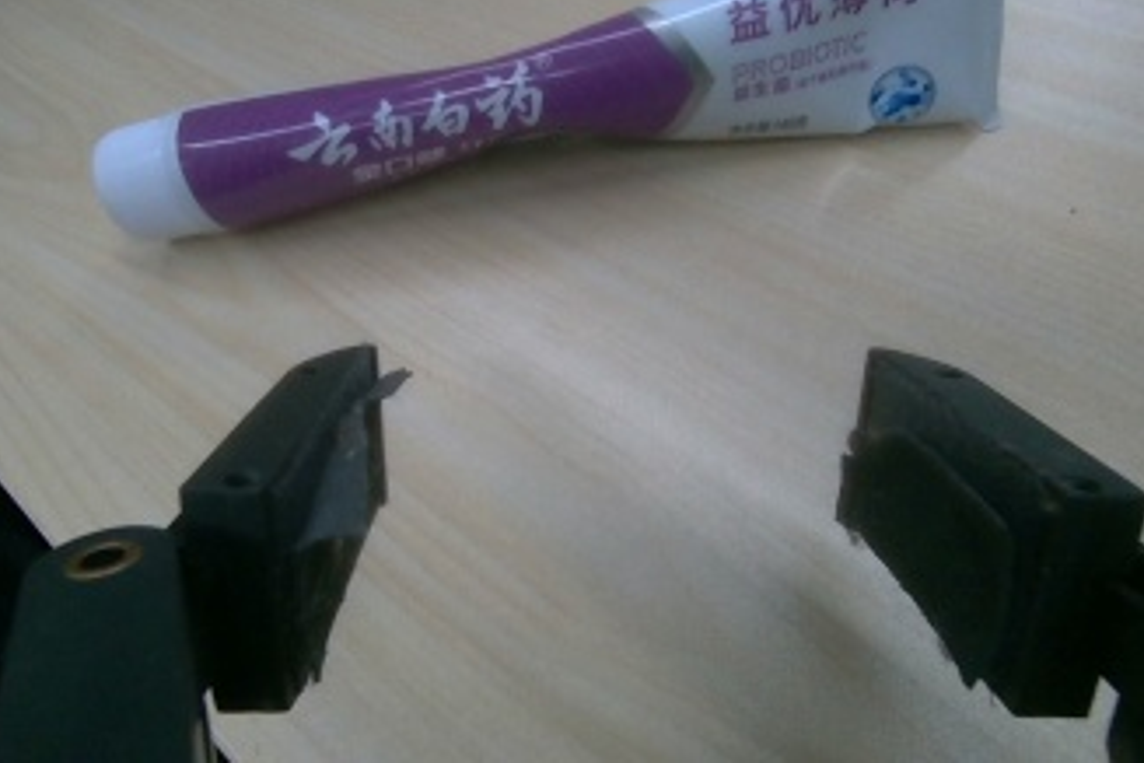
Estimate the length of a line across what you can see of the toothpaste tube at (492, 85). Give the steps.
True size ≈ 19.1 cm
Endpoints: (104, 139), (1001, 15)
Size in the image = √((1001 − 104)² + (139 − 15)²) = 906 px
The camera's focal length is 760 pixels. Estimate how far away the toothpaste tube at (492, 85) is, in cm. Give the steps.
Depth = focal length × true size ÷ size in the image = 760 × 19.1 ÷ 906 = 16.0 cm
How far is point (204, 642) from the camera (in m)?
0.068
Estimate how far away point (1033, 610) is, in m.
0.066
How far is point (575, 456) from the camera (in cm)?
14.4
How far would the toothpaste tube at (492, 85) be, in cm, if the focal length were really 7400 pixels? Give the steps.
Depth = focal length × true size ÷ size in the image = 7400 × 19.1 ÷ 906 = 156.0 cm
